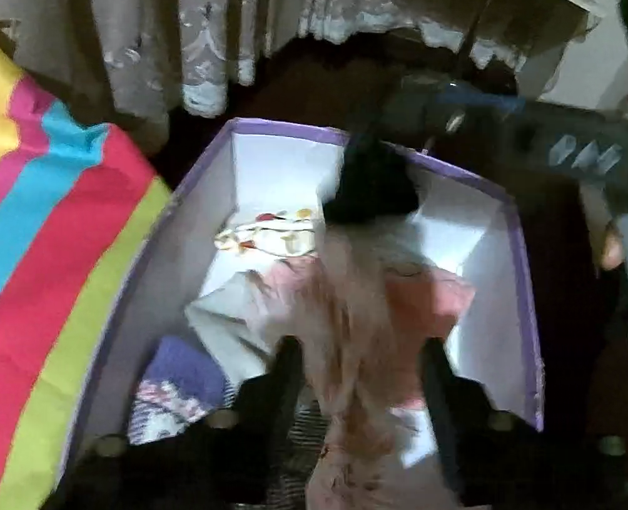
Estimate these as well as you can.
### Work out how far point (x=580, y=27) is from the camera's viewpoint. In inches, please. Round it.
43

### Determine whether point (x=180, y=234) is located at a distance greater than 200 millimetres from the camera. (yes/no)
Yes.

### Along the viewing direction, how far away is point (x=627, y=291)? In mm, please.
146

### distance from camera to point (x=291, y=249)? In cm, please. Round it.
35

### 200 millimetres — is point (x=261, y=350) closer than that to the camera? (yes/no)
No.

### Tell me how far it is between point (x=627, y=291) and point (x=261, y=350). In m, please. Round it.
0.25

